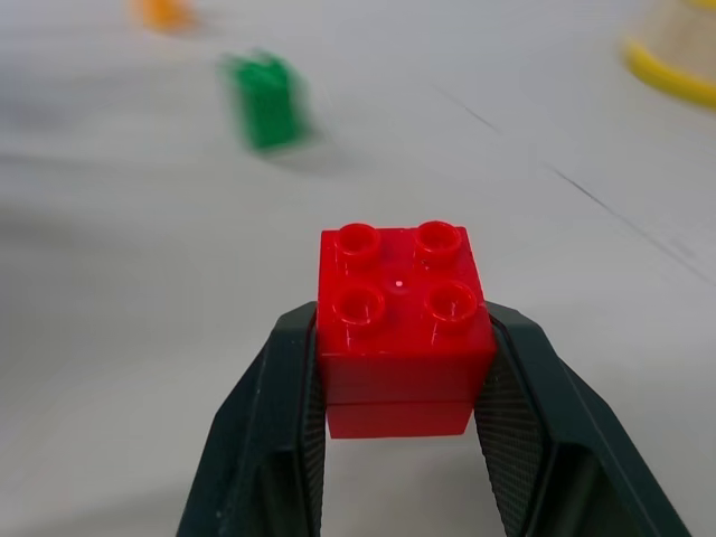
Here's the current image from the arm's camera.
[request] How wide is the green cube at <264, 88>, so I know how far to open the claw (millimetres)? No need to be exact. Just the number.
[reply] 34
[request] I want the one farther from the camera, the red cube at <406, 341> or the green cube at <264, 88>.
[reply] green cube
